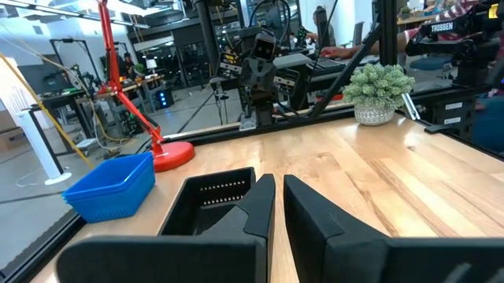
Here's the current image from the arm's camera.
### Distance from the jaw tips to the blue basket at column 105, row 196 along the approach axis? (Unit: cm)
Around 27.7 cm to go.

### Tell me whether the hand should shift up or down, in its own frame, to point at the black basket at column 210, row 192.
The gripper should go down.

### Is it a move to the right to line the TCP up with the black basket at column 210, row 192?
no

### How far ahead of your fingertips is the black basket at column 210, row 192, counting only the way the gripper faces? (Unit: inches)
10.0 in ahead.

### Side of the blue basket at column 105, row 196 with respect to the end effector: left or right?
Left, I think.

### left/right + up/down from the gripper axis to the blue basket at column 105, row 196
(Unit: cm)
It's 26.3 cm to the left and 17.7 cm down.

